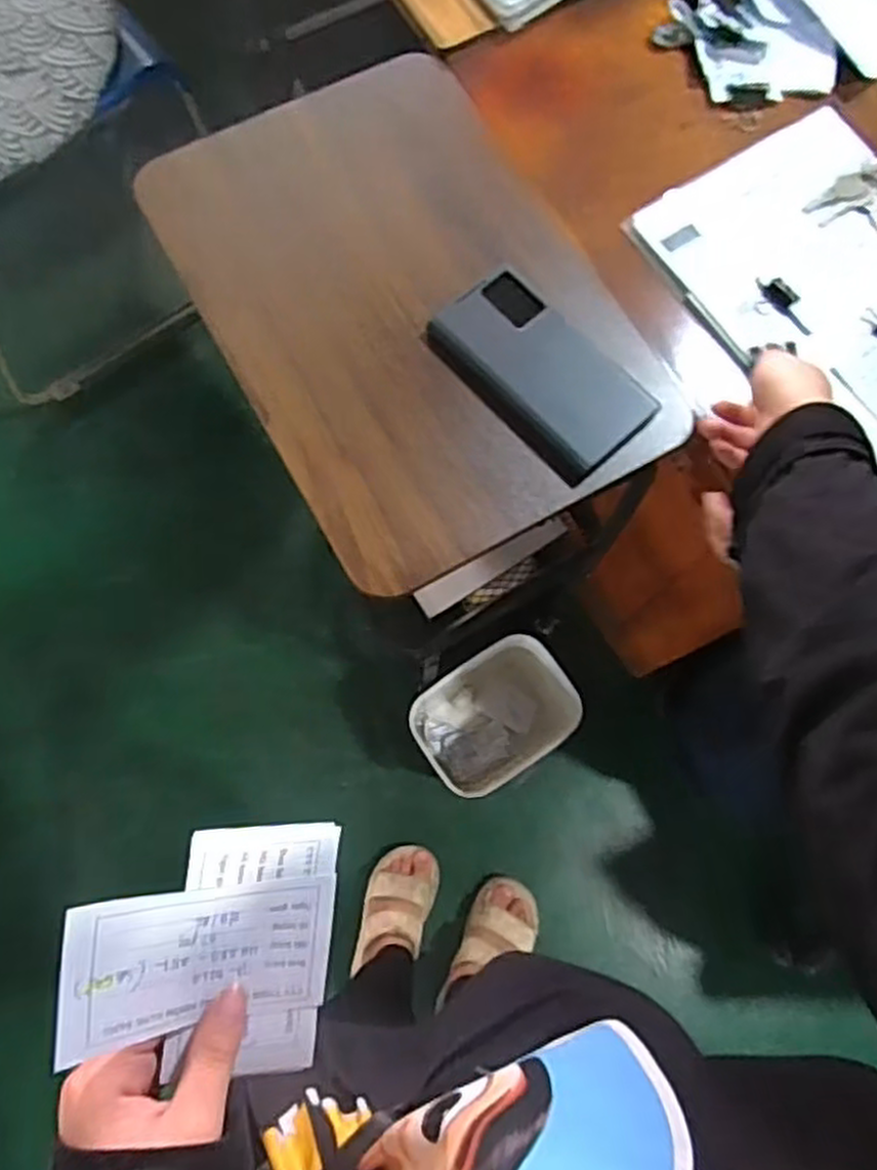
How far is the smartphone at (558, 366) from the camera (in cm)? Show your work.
Opposite edges: (463, 295), (618, 451)
Physical size across the line of sight ≈ 16.4 cm
Size in the image = sqrt((618 - 463)^2 + (451 - 295)^2) = 220 px
Focal length ≈ 790 px
Depth = focal length * physical size / size in the image = 790 * 16.4 / 220 = 58.9 cm
